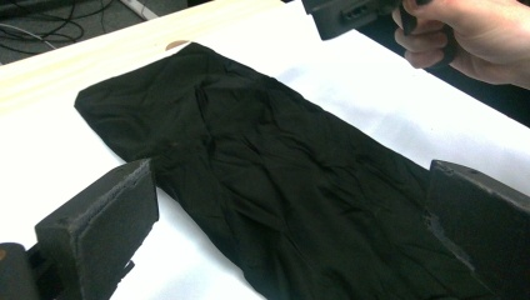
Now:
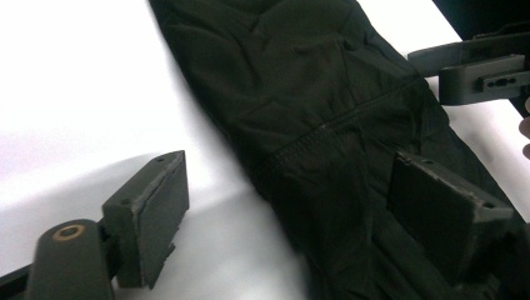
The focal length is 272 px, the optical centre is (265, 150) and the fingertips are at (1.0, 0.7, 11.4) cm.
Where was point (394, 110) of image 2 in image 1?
[251, 107]
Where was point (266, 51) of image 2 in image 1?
[153, 111]
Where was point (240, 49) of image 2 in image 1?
[135, 119]
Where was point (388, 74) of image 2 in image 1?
[237, 88]
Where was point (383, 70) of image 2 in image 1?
[233, 88]
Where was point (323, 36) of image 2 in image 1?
[191, 84]
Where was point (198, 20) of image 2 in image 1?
[106, 114]
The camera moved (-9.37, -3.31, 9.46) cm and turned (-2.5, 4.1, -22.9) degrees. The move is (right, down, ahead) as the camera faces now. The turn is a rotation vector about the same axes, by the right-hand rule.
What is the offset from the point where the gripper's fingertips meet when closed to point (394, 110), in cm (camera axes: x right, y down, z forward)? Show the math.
Match in image 1: (251, 107)
Lens distortion: small
Without the rotation = (251, 107) rotated by (2.5, -4.1, 22.9) degrees = (252, 89)
Shift in x = 252 - 394 = -142 px
Pixels from centre = 252 - 265 = -13 px
Depth = (focal length * move right - pixels from centre * move ahead) / shift = (272 * (-9.37) - (-13) * 9.46) / (-142) = (-2548.64 - (-122.98)) / (-142) = -2425.66 / (-142) = 17.1 cm
Right of the camera = (x - centre x) * depth / focal length = (394 - 265) * 17.1 / 272 = 8.1 cm
Down from the camera = (y - centre y) * depth / focal length = (110 - 150) * 17.1 / 272 = -2.5 cm
From the fingertips = (right, down, depth) - fingertips = (8.1, -2.5, 17.1) - (1.0, 0.7, 11.4) = (7.1, -3.2, 5.7) cm
Would the fingertips close on that exact spot? no
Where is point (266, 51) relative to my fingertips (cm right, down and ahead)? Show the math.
Match in image 1: (153, 111)
Lens distortion: small
Without the rotation = (153, 111) rotated by (2.5, -4.1, 22.9) degrees = (156, 51)
Shift in x = 156 - 266 = -110 px
Pixels from centre = 156 - 265 = -109 px
Depth = (focal length * move right - pixels from centre * move ahead) / shift = (272 * (-9.37) - (-109) * 9.46) / (-110) = (-2548.64 - (-1031.14)) / (-110) = -1517.5 / (-110) = 13.8 cm
Right of the camera = (x - centre x) * depth / focal length = (266 - 265) * 13.8 / 272 = 0.1 cm
Down from the camera = (y - centre y) * depth / focal length = (51 - 150) * 13.8 / 272 = -5.0 cm
From the fingertips = (right, down, depth) - fingertips = (0.1, -5.0, 13.8) - (1.0, 0.7, 11.4) = (-0.9, -5.7, 2.4) cm
Would the fingertips close on that exact spot? no
